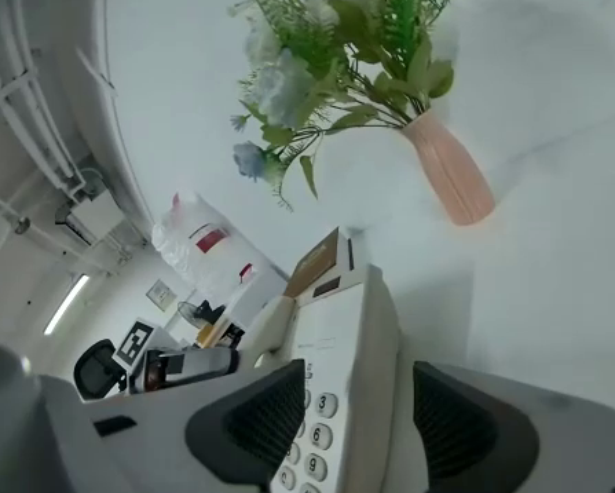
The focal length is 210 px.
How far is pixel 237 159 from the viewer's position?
203mm

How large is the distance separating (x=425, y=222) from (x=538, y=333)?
227mm

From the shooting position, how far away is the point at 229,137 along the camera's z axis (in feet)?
1.764

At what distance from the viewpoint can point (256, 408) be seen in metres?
0.068

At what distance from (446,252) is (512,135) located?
0.197m

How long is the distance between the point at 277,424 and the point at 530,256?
200mm

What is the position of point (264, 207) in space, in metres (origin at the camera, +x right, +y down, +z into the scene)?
(-0.137, -0.125, 0.672)

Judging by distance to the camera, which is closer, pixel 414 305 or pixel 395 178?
pixel 414 305

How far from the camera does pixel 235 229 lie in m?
0.950

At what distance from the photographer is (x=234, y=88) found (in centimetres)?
41.2

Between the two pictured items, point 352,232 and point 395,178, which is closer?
point 395,178

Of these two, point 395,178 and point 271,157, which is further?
point 395,178

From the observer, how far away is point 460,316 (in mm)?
126

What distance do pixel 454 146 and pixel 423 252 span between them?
0.413ft

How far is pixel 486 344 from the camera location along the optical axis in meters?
0.093

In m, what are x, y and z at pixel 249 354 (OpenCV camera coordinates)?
(-0.056, 0.097, 0.178)

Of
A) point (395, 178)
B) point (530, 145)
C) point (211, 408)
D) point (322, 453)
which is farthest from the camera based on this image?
point (395, 178)

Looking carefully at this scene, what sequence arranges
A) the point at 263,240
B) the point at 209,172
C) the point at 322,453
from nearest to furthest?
the point at 322,453 < the point at 209,172 < the point at 263,240

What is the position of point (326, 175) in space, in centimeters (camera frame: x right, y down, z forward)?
(3.8, -15.3, 43.9)

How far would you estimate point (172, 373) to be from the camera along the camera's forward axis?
0.165 meters

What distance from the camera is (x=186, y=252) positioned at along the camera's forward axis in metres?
0.877

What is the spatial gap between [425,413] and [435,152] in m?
0.216

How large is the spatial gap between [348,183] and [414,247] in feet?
0.721
